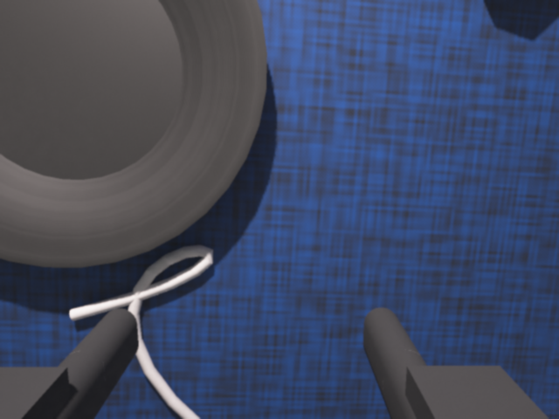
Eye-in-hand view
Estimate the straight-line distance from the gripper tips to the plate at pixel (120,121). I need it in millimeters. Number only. 134
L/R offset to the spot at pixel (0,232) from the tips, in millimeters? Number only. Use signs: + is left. 128
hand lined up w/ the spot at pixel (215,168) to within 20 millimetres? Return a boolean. false
